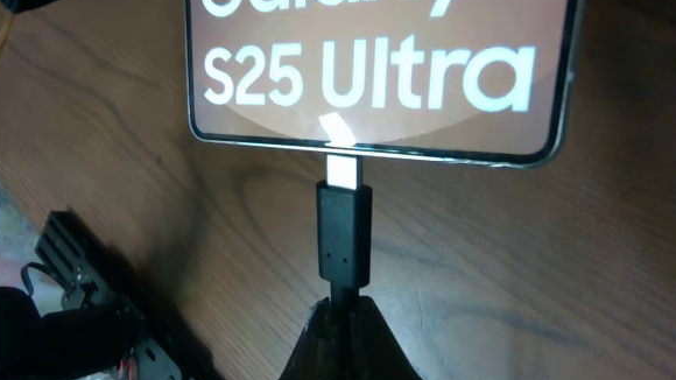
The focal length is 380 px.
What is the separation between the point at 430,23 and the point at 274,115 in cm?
3.5

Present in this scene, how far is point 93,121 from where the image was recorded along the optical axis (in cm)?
48.9

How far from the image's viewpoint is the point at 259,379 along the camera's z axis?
32.7cm

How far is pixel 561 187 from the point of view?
23.9 cm

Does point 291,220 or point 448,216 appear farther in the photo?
point 291,220

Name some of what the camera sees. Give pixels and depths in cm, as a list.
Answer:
- charger (345, 236): 8.8 cm

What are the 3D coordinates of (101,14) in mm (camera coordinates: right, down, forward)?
(-323, -240, 509)

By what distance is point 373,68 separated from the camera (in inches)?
2.71

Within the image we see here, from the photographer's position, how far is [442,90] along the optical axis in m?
0.07

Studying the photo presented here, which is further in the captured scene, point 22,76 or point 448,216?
point 22,76

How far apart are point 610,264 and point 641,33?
141 mm

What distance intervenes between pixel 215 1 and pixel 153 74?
42.1 cm

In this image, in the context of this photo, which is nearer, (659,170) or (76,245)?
(659,170)

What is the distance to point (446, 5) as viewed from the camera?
0.06 metres

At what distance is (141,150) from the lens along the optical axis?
1.430 ft

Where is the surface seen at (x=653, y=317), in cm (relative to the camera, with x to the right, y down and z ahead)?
(17.6, 7.1, 21.1)

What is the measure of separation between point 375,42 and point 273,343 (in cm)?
30.8

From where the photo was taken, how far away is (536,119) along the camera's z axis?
2.39 inches
